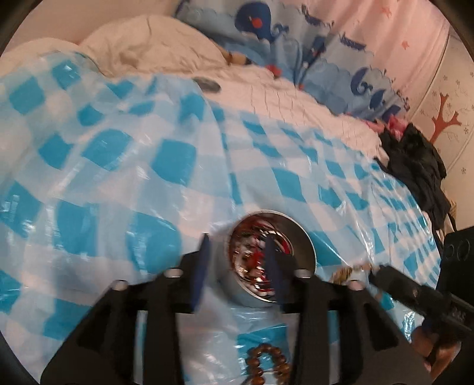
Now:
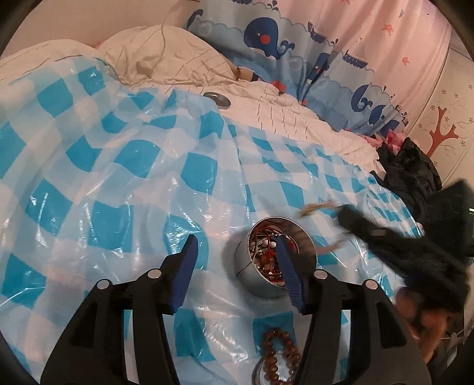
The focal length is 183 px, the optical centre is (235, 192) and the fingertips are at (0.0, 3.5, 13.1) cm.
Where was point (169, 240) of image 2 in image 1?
[133, 242]
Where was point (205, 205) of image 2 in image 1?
[180, 199]
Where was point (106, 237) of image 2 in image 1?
[71, 239]
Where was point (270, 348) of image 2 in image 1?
[257, 367]
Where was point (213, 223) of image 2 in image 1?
[190, 219]
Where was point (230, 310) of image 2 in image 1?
[209, 323]
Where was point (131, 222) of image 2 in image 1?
[97, 222]
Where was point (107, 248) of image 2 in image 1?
[72, 252]
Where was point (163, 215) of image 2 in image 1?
[128, 213]
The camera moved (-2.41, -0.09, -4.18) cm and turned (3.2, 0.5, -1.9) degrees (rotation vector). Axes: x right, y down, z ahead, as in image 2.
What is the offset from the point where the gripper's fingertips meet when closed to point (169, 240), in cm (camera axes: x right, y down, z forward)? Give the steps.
Match in image 1: (133, 242)
Lens distortion: too large to triangulate
Depth ≈ 18.5 cm
Right of the camera ≈ -7.3 cm
Down from the camera ≈ 5.2 cm
From the fingertips = (right, down, depth) - fingertips = (-7.3, 5.2, 18.5) - (0.0, 3.5, 13.1) = (-7.3, 1.7, 5.4) cm
Is that point where the fingertips would close? no
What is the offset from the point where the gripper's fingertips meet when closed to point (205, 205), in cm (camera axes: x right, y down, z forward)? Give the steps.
Match in image 1: (180, 199)
Lens distortion: small
Corrected for the turn = (180, 199) rotated by (-3.2, -0.5, 1.9) degrees = (178, 207)
Shift in x = 178 - 205 = -27 px
Pixels from centre = 178 - 235 = -57 px
Depth = (focal length · move right - pixels from centre · move ahead) / shift = (183 · (-2.41) - (-57) · (-4.18)) / (-27) = (-441.03 - 238.26) / (-27) = -679.29 / (-27) = 25.2 cm
Right of the camera = (x - centre x) · depth / focal length = (205 - 235) · 25.2 / 183 = -4.1 cm
Down from the camera = (y - centre y) · depth / focal length = (205 - 192) · 25.2 / 183 = 1.8 cm
From the fingertips = (right, down, depth) - fingertips = (-4.1, 1.8, 25.2) - (0.0, 3.5, 13.1) = (-4.1, -1.7, 12.1) cm
Is that point where the fingertips would close? no
